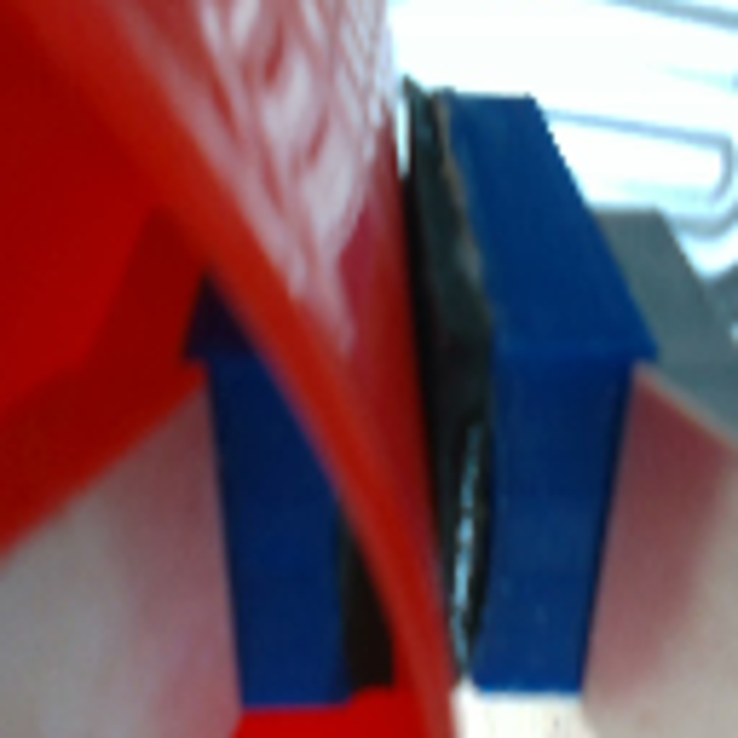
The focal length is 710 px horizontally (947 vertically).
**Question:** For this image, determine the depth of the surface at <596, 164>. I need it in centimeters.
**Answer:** Roughly 28.0 cm.

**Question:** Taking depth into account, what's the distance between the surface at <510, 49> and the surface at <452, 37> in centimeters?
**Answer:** Roughly 2.2 cm.

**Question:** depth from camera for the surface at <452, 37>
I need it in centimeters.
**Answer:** Roughly 26.1 cm.

